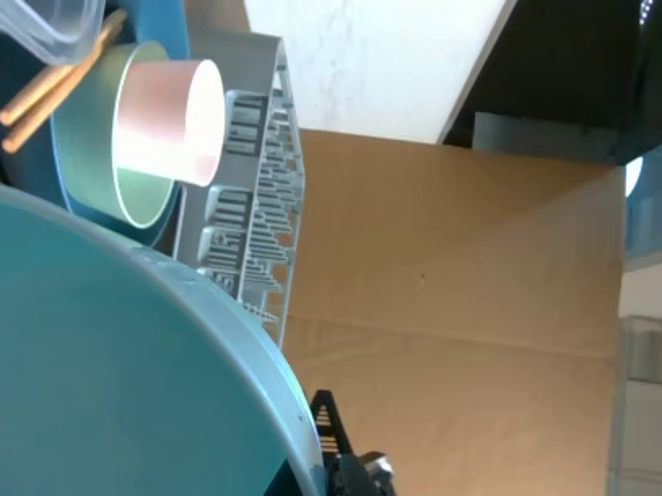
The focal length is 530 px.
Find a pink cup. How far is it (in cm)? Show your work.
Pixel: (171, 124)
Opposite edges: (161, 174), (183, 62)
Span in pixels = √((183 − 161)² + (174 − 62)²) = 114 px
Physical span ≈ 6.5 cm
Depth = focal length × physical span ÷ span in pixels = 530 × 6.5 ÷ 114 = 30.2 cm
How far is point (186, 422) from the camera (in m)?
0.13
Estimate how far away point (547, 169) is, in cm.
108.6
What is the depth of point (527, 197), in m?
1.08
